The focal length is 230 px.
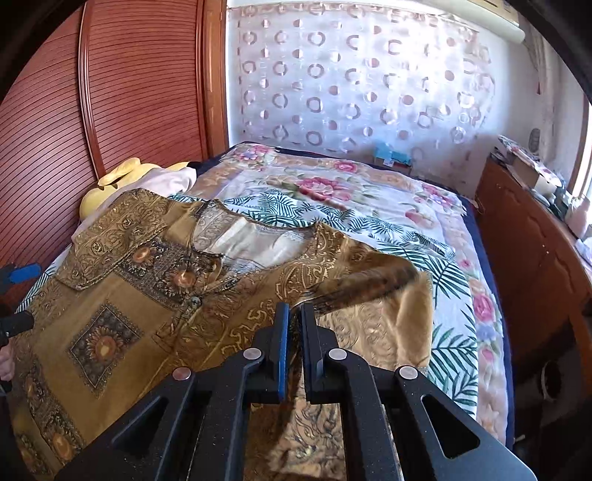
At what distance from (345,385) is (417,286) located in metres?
0.185

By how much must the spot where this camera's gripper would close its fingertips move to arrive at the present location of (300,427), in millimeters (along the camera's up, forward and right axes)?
(-96, 6, 4)

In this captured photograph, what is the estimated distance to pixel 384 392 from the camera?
0.063 metres

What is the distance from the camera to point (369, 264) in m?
0.261

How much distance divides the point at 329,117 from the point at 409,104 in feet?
2.241

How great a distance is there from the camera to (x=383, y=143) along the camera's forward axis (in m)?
1.614

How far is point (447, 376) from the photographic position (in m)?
0.163

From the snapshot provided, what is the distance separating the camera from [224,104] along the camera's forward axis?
1.784 metres

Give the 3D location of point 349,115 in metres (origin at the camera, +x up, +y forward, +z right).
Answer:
(1.122, 1.592, 0.458)

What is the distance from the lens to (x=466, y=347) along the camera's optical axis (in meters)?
0.183

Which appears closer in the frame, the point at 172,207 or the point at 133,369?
the point at 133,369

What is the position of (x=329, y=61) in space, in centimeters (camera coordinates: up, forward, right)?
(151.8, 132.5, 28.5)

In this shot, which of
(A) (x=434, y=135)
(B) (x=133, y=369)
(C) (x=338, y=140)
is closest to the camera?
(B) (x=133, y=369)

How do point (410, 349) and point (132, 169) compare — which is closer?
point (410, 349)

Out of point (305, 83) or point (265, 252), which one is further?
point (305, 83)

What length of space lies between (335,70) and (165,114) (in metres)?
1.345

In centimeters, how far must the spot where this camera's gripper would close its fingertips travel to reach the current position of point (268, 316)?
9.0

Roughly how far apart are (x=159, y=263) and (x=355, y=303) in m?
0.240

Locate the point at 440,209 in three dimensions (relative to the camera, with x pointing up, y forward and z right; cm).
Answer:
(20.6, 93.6, 71.8)

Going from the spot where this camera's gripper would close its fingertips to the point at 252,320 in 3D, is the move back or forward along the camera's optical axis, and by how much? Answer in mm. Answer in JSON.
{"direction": "forward", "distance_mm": 77}

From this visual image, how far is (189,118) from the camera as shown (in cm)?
98.1

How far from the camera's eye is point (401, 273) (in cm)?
21.9

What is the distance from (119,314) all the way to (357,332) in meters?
0.256

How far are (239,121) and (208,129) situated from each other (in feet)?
3.136

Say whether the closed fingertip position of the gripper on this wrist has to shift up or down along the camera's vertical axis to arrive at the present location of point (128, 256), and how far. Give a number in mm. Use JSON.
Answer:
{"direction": "up", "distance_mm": 30}

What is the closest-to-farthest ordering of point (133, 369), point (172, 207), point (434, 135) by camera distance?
point (133, 369), point (172, 207), point (434, 135)

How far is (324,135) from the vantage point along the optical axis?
177.7cm
